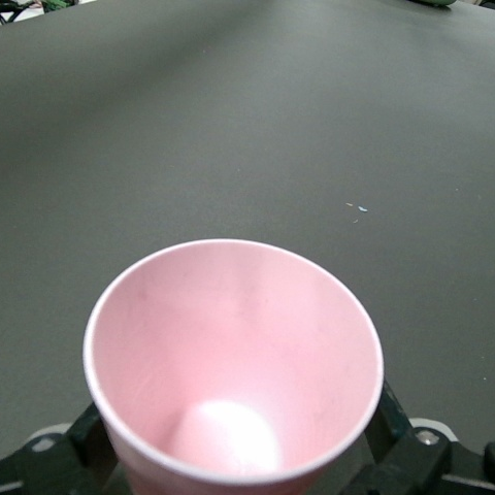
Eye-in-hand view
wrist view, how much up or down to line the jaws with the pink cup at pixel (233, 360)? Roughly is fine. -> Target offset 2 cm up.
What's the camera depth reading for the pink cup at pixel (233, 360)? Roughly is fine. -> 15 cm.
